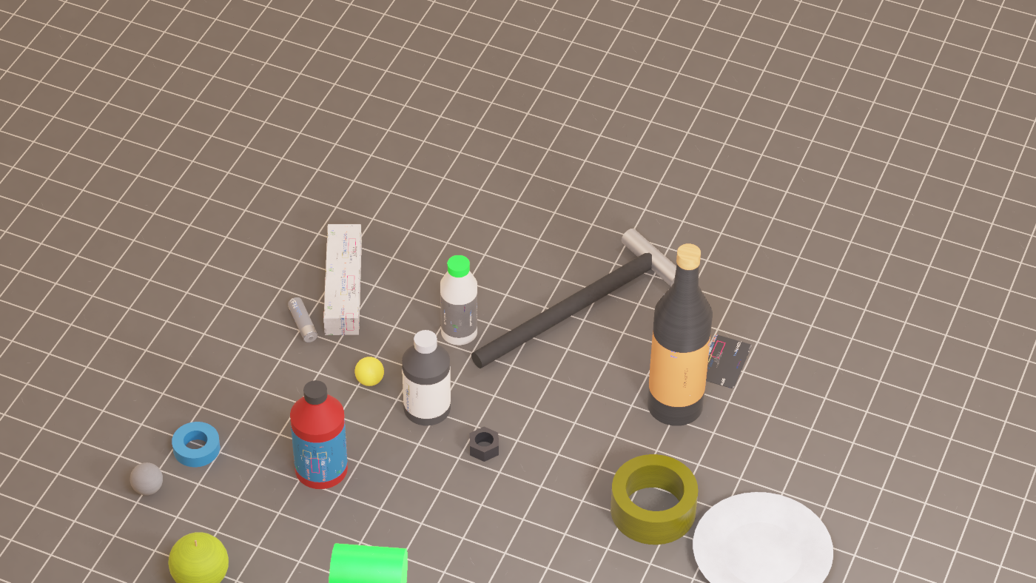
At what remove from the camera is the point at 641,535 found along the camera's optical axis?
124.22 inches

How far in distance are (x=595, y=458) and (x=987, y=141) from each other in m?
0.862

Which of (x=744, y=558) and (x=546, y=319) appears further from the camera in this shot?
(x=546, y=319)

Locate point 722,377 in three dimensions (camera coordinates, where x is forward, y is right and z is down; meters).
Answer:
(3.358, 0.281, 0.118)

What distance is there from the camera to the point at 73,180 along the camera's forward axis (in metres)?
3.605

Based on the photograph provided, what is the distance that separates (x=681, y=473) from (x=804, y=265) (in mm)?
466

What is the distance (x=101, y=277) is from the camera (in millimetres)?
3473

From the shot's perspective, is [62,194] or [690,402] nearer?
[690,402]

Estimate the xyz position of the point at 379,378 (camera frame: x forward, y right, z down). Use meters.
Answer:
(3.323, -0.189, 0.118)

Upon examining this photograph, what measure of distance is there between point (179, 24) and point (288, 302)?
0.638m

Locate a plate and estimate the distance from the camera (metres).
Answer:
(762, 541), 3.166 metres

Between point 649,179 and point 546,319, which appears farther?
point 649,179

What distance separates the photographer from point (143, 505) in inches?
125.97

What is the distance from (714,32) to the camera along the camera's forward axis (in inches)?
151.24

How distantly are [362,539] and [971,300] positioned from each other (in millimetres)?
946

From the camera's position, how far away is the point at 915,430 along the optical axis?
330.0cm

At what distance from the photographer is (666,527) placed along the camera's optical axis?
123.68 inches

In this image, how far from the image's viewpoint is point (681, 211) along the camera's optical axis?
11.730 feet
